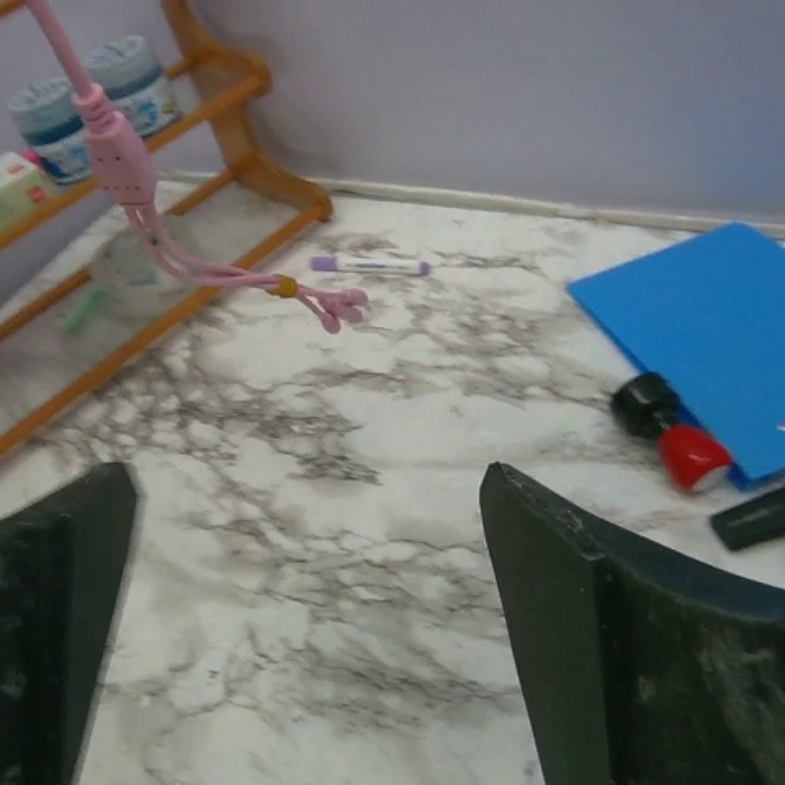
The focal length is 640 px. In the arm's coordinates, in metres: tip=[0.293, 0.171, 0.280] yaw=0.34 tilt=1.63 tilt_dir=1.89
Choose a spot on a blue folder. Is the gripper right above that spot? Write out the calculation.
Blue folder: at (723, 311)
Where the gripper would land: (455, 769)
Offset right in the picture ≈ 0.241 m
Offset up in the picture ≈ 0.280 m
Picture right, in the arm's axes = (cos(yaw), sin(yaw)) = (cos(0.34), sin(0.34)) = (0.943, 0.333)
Picture up, in the arm's axes = (-sin(yaw), cos(yaw)) = (-0.333, 0.943)
Move = offset right · picture right + offset up · picture up = 0.241 · (0.943, 0.333) + 0.280 · (-0.333, 0.943) = (0.134, 0.344) m
New position = tip + move = (0.293, 0.171) + (0.134, 0.344) = (0.427, 0.515) m
Length of the move = √(0.134² + 0.344²) = 0.369 m
Lined up (within 0.02 m)? 0.369 ≥ 0.02, so no
